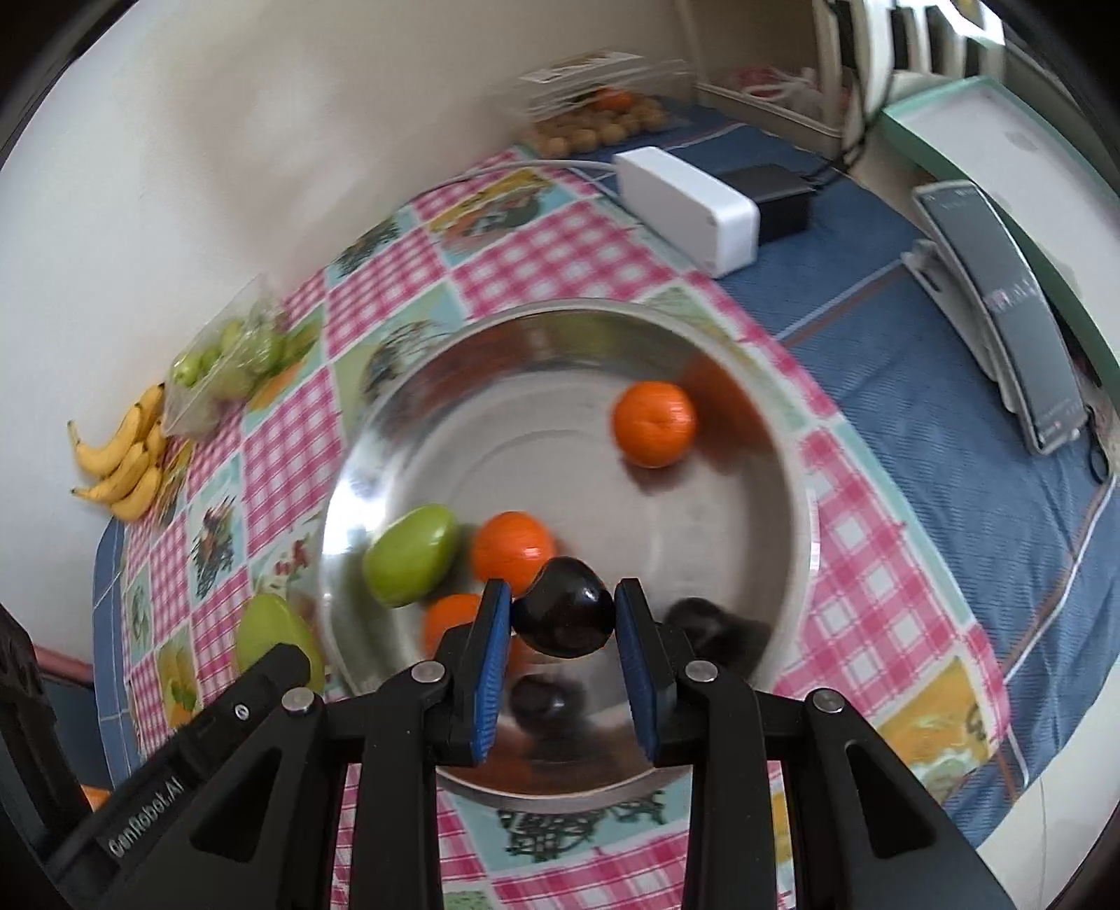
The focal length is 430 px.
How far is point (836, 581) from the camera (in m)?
0.148
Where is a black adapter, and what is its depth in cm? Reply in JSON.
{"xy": [771, 189], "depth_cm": 19.1}
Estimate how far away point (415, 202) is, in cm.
37.6
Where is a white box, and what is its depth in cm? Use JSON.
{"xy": [689, 196], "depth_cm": 19.1}
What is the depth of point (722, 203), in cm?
18.3
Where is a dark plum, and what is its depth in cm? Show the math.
Pixel: (565, 607)
Opposite edges: (531, 583), (604, 645)
Size in the image = sqrt((604 - 531)^2 + (645 - 583)^2) = 96 px
True size ≈ 2.7 cm
Distance from the camera = focal length * true size / size in the image = 430 * 2.7 / 96 = 12.1 cm
